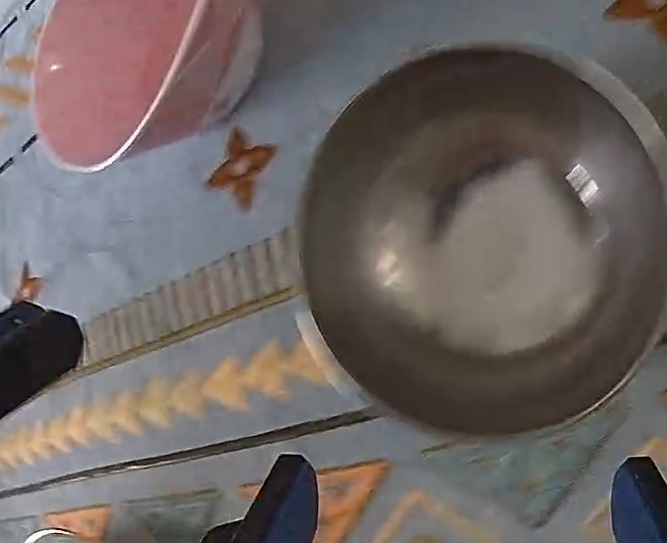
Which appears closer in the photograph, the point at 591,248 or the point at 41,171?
the point at 591,248

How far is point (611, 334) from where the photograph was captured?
17.1 centimetres

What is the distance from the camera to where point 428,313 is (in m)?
0.21

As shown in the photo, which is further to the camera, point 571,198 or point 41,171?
point 41,171

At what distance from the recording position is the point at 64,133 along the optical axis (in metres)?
0.25

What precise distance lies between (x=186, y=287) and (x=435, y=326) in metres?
0.12

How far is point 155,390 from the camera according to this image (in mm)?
287

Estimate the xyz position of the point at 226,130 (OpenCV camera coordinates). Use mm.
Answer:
(-50, -63, 269)

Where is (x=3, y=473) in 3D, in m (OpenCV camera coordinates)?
(-0.242, 0.134, 0.374)

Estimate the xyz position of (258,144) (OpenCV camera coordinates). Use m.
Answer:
(-0.033, -0.054, 0.259)

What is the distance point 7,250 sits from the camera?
368 millimetres

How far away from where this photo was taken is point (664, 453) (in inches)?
6.77

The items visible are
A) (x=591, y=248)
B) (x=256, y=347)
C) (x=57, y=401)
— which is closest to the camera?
(x=591, y=248)

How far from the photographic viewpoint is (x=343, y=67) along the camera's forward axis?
0.24m

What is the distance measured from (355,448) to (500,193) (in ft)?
0.36

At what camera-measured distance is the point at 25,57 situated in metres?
0.37

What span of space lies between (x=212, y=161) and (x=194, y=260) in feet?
0.15

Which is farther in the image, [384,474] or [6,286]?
[6,286]

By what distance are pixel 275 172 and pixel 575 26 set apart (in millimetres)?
132

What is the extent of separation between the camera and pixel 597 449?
18.4cm

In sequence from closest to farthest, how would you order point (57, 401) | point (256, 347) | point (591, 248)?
point (591, 248) → point (256, 347) → point (57, 401)

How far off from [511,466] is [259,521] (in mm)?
133

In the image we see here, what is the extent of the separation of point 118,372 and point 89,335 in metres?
0.03
